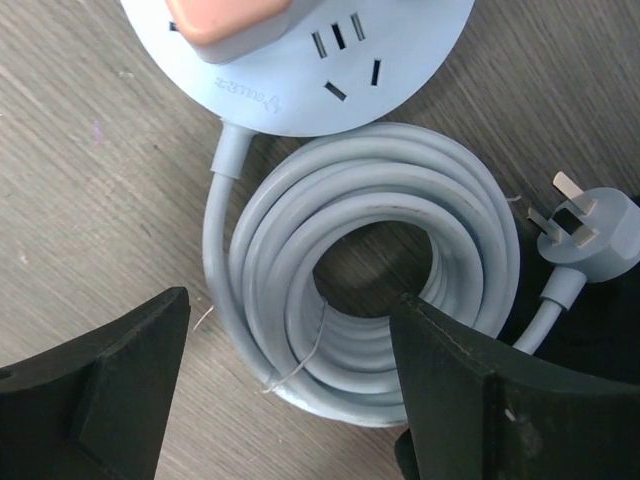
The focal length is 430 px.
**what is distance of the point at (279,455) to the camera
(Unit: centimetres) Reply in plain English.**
In camera coordinates, the point at (279,455) has a depth of 20.8 centimetres.

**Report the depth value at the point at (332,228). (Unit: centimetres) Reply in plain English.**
From the lens, the point at (332,228) is about 13.4 centimetres away.

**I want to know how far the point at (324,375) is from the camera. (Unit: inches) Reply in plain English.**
In this image, the depth of the point at (324,375) is roughly 5.9 inches.

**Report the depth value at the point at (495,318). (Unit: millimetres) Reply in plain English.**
In camera coordinates, the point at (495,318) has a depth of 156 millimetres.

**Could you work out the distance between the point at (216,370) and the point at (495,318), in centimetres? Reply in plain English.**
Between the point at (216,370) and the point at (495,318), the distance is 11.7 centimetres.

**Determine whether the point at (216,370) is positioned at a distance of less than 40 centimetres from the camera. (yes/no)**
yes

